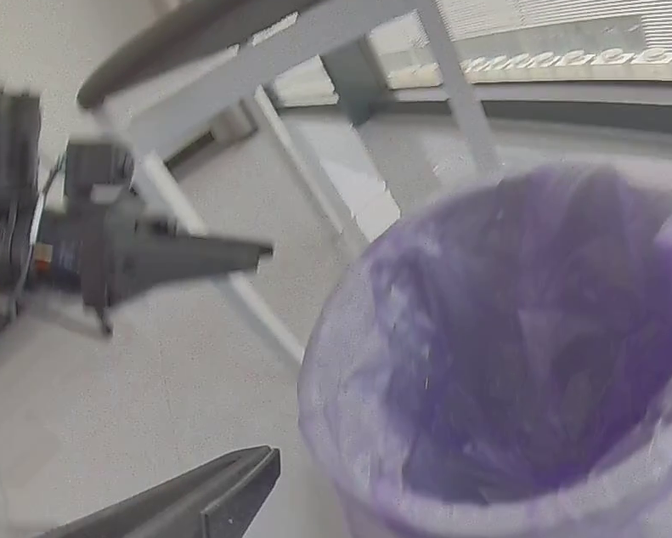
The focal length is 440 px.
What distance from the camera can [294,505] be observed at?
475 millimetres

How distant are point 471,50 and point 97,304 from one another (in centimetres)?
100.9

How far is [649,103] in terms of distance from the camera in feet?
1.77

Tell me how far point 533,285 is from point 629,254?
0.08m

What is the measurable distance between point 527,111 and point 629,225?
2.415 ft

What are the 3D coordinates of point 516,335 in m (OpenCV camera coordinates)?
(0.116, 0.046, 0.273)

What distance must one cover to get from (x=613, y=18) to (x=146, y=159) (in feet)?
2.40

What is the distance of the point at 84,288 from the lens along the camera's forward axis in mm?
235

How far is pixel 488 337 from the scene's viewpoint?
0.29 meters

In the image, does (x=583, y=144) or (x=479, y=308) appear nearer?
(x=479, y=308)

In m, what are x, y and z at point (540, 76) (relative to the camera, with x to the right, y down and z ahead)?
(0.418, -0.414, 0.813)

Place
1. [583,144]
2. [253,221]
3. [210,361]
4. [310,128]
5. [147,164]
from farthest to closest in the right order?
[310,128] → [253,221] → [210,361] → [583,144] → [147,164]

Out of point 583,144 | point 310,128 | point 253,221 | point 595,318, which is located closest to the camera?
point 595,318

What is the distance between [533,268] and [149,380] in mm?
841

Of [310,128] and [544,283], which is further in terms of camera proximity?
[310,128]

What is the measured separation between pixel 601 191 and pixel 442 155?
77.8cm

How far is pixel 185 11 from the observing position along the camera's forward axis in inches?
14.06

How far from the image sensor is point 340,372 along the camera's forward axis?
23.0cm

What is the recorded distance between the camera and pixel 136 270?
23.4cm

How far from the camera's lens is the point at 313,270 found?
0.86 metres

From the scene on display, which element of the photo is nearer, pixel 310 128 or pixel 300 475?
pixel 300 475

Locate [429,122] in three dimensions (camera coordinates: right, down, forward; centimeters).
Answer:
(24.3, -40.2, 115.3)

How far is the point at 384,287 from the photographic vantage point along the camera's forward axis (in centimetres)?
28.6
